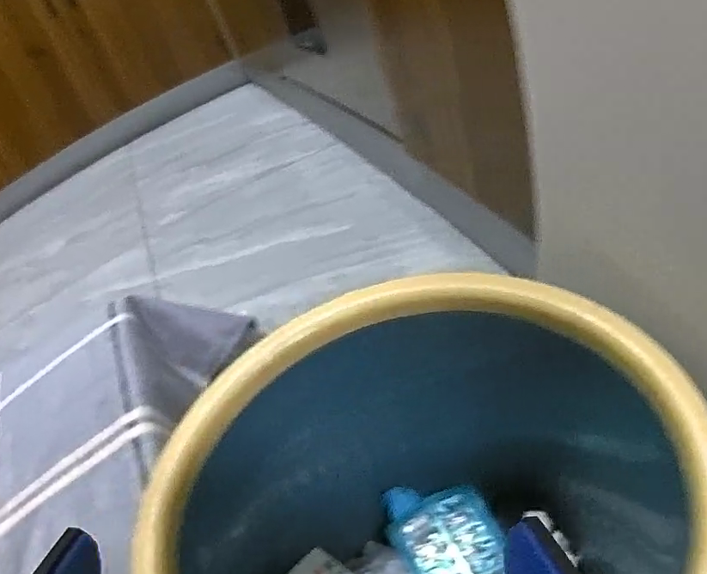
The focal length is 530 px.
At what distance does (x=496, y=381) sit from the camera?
29.8cm

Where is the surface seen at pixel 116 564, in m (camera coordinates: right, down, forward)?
(-0.126, 0.144, 0.232)

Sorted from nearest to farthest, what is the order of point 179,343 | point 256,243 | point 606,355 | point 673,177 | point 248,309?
point 673,177 < point 606,355 < point 179,343 < point 248,309 < point 256,243

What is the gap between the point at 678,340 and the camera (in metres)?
0.23

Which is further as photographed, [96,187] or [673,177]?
[96,187]

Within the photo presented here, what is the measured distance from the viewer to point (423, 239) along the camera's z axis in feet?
2.50

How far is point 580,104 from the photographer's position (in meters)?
0.23

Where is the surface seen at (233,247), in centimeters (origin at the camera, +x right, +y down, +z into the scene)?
(-20.3, -7.0, 88.8)

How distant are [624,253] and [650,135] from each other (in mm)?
74

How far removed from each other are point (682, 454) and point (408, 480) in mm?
215

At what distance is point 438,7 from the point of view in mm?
475

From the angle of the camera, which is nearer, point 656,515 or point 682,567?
point 682,567

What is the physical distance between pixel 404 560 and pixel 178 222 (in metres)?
0.86

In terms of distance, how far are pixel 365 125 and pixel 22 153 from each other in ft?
3.94

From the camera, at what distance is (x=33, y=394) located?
1.193 ft

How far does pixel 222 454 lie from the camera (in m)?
0.26

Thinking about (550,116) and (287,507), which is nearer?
(550,116)

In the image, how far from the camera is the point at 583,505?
11.57 inches

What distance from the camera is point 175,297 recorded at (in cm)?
82.4

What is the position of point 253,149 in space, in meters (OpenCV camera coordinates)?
(-0.224, -0.324, 1.192)

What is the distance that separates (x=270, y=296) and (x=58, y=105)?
1181 millimetres

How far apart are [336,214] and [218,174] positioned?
40.2 centimetres

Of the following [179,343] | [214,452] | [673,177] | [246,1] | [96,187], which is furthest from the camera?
[96,187]
